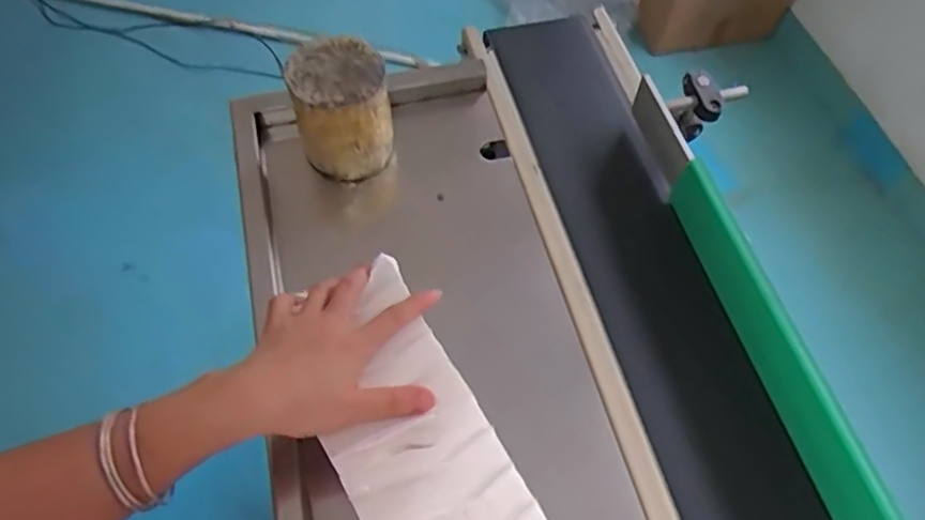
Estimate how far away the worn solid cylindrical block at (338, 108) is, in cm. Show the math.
Edges: (340, 35), (340, 181)
Real span ~ 12.5 cm
Span in pixels = 181 - 35 = 146 px
Focal length ~ 650 px
Distance from the camera = focal length * real span / span in pixels = 650 * 12.5 / 146 = 55.7 cm
